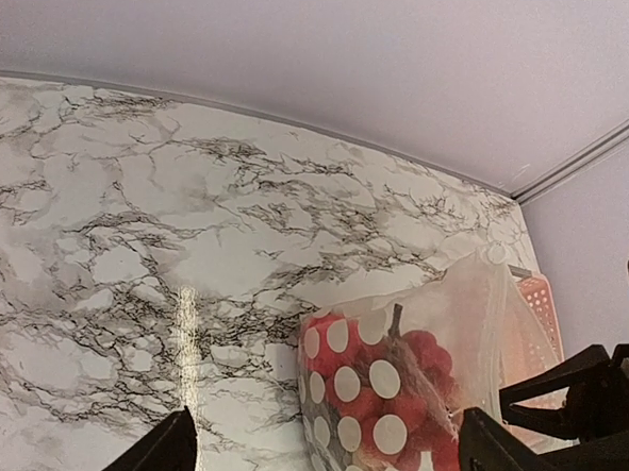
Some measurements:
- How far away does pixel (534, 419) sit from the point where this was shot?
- ~0.170 m.
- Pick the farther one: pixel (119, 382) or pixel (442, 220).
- Pixel (442, 220).
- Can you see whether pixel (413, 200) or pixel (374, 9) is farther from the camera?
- Pixel (413, 200).
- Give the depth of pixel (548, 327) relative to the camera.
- ~0.540 m.
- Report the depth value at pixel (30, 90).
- ~0.344 m.
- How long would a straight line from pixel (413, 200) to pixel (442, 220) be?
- ~0.069 m.
